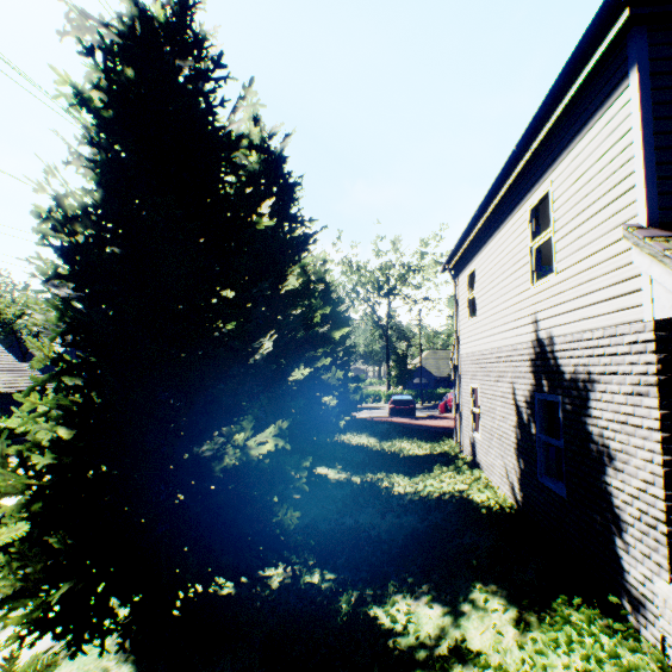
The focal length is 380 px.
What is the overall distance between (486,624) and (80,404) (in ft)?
19.9

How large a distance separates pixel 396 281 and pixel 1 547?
46.6 metres

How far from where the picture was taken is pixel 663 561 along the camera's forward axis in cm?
375

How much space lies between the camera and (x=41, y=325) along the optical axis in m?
6.28

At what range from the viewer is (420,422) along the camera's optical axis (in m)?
20.1

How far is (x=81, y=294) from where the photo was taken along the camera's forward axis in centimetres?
601

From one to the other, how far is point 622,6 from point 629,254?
2530mm

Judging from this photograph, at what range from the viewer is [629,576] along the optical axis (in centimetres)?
427

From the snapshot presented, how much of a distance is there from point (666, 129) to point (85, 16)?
815 cm

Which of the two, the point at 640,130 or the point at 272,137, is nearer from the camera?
the point at 640,130

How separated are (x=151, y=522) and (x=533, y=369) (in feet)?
22.8

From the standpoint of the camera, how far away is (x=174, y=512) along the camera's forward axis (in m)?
5.82

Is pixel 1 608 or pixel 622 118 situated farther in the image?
pixel 1 608

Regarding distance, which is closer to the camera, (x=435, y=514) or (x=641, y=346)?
(x=641, y=346)

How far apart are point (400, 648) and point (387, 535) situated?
333 centimetres

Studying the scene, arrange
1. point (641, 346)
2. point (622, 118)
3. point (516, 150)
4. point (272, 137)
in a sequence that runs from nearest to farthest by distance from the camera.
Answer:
point (641, 346)
point (622, 118)
point (516, 150)
point (272, 137)

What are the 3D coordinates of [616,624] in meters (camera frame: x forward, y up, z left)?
(3.86, -3.07, -2.98)

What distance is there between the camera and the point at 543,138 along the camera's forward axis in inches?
246

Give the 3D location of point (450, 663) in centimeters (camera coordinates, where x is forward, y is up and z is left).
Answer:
(430, -384, -135)

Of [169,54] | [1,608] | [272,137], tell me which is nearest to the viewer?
[1,608]

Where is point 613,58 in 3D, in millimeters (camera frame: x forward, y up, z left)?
(4603, 3321, -3339)

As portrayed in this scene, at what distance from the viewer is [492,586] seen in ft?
17.2

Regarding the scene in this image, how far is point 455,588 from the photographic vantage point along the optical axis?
5604 mm
